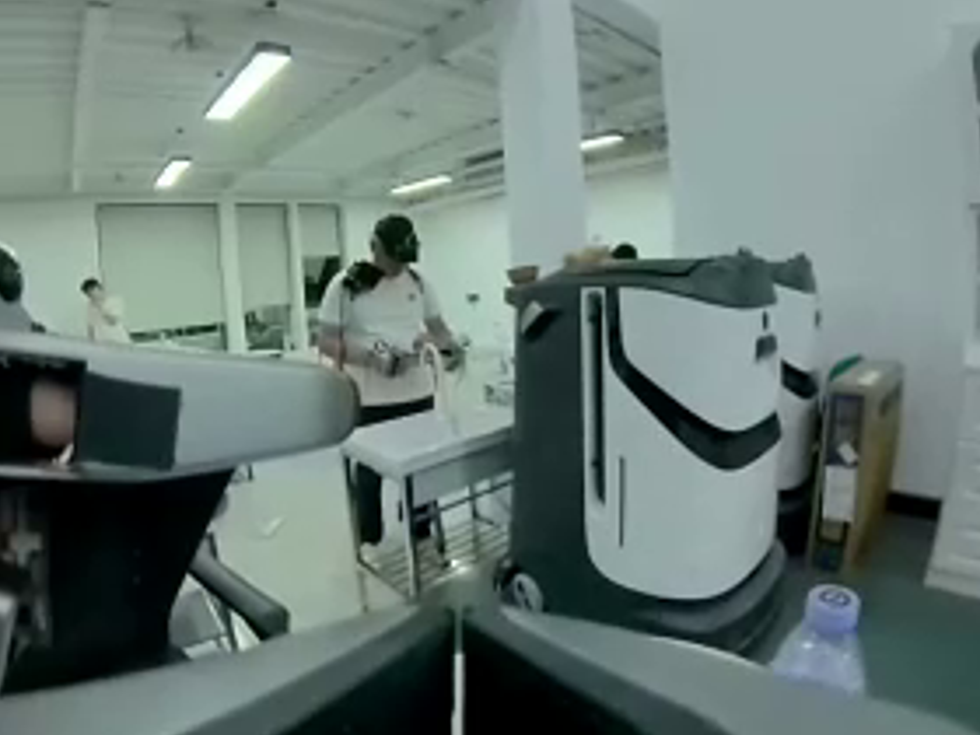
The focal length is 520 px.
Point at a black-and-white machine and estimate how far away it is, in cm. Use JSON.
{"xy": [666, 439], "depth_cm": 115.6}
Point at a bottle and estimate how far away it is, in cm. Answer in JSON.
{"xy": [820, 642], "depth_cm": 25.2}
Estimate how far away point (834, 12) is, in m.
1.695
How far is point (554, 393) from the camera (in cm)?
138.4
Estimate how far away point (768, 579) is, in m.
1.243
